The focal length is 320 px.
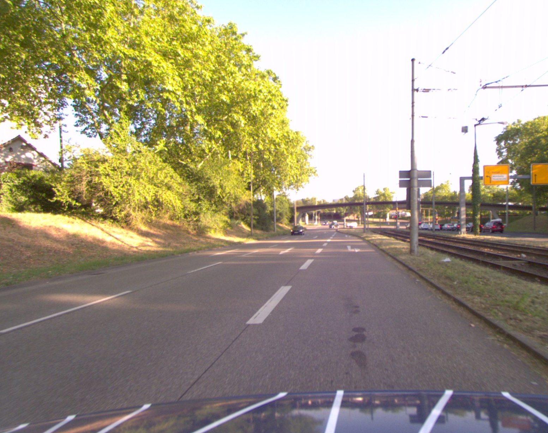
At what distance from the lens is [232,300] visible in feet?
24.9

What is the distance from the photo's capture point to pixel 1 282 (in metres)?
11.1

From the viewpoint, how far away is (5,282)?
11.2 metres

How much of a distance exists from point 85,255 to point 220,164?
1965cm

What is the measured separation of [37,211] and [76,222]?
6109 millimetres

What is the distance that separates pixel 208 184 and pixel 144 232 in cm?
1051

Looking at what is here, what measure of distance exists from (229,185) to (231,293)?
79.4 ft

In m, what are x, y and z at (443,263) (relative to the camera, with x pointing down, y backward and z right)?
(1.60, -10.08, 5.86)

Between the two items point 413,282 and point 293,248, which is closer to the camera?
point 413,282

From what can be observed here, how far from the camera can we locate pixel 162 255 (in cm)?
1847

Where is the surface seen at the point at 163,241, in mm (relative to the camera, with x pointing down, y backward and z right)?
(1723, -23676, -7052)

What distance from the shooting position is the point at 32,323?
22.9 ft

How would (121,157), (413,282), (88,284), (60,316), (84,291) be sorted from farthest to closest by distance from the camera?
(121,157) > (88,284) > (84,291) > (413,282) > (60,316)

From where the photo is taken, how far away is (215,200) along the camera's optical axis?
33125 mm

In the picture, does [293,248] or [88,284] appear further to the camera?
[293,248]

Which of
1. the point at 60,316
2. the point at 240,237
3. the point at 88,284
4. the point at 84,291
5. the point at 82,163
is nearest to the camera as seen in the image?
the point at 60,316

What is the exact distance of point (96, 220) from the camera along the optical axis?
22993 millimetres

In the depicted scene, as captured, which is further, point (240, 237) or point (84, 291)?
point (240, 237)

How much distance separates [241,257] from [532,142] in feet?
167

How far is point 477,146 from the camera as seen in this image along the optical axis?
83.0 ft

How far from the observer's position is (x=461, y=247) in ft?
57.6

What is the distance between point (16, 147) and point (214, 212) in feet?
53.3

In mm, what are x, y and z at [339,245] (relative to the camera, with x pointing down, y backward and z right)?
(2125, -23257, 5014)
